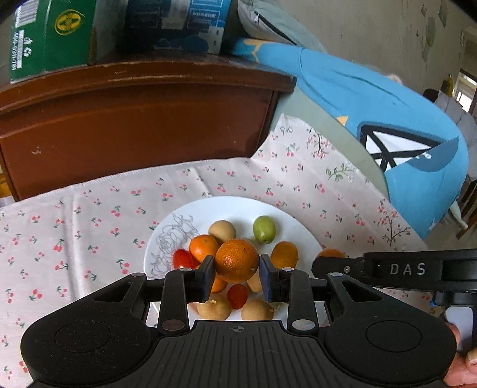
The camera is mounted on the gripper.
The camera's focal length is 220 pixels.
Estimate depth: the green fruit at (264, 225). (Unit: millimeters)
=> ~255 millimeters
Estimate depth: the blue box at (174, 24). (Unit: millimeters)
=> ~347 millimeters
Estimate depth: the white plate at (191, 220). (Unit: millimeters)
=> ~259 millimeters
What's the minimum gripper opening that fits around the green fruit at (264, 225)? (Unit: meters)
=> ~0.027 meters
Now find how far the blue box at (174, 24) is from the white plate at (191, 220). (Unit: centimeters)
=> ~42.6 centimeters
